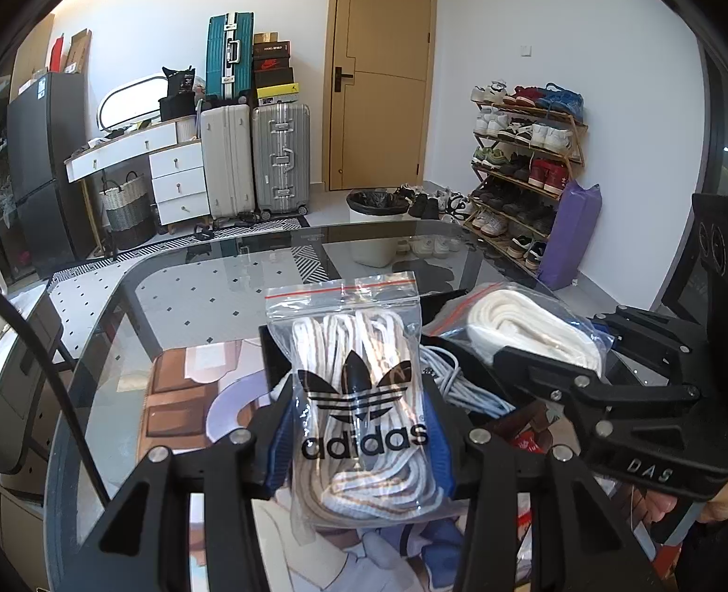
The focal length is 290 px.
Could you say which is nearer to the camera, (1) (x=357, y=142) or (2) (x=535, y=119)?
(2) (x=535, y=119)

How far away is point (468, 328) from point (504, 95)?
1.71 metres

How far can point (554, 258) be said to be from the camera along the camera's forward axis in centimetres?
120.4

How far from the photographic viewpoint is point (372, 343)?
0.12m

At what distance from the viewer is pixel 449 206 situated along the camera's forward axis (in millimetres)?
1932

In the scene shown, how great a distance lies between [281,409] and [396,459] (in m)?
0.04

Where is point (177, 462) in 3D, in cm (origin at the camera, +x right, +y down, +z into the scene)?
(-5.5, 4.9, 6.1)

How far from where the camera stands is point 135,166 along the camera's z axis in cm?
140.9

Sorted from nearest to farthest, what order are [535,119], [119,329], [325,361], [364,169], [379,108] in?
[325,361] → [119,329] → [535,119] → [379,108] → [364,169]

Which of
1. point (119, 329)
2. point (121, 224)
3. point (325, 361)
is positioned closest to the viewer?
point (325, 361)

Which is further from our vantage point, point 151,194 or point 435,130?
point 435,130

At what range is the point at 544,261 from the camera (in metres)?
1.26

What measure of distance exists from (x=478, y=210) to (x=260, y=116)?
1.52 metres

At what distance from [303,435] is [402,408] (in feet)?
0.12

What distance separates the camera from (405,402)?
3.98 inches

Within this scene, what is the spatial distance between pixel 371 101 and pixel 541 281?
72.43 inches

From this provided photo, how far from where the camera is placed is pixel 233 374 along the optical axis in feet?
0.78

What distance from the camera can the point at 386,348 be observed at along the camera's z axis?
4.69 inches

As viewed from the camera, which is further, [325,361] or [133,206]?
[133,206]

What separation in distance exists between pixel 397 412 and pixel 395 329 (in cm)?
4.0

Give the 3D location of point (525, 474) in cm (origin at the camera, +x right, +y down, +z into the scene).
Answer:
(4.6, 5.0, 6.1)

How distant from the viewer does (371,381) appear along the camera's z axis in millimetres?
106

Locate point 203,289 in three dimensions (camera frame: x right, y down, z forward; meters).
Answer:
(-0.222, -0.011, 0.354)
